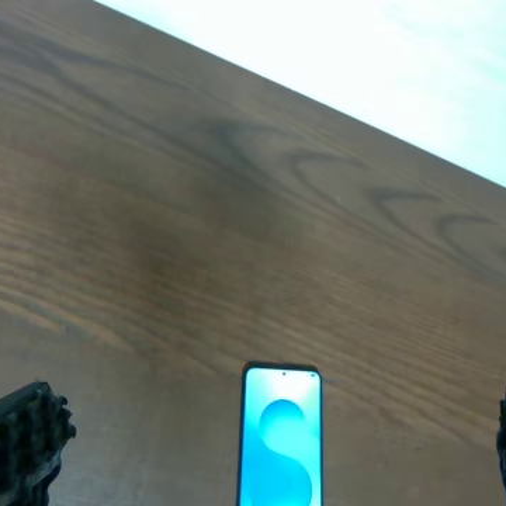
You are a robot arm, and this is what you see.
Q1. What is the two-direction offset between the gripper axis and the phone at pixel (x=279, y=477)?
A1. 7 mm to the left, 266 mm down

Q2. Need depth of the phone at pixel (x=279, y=477) from the camera.
A2. About 384 mm

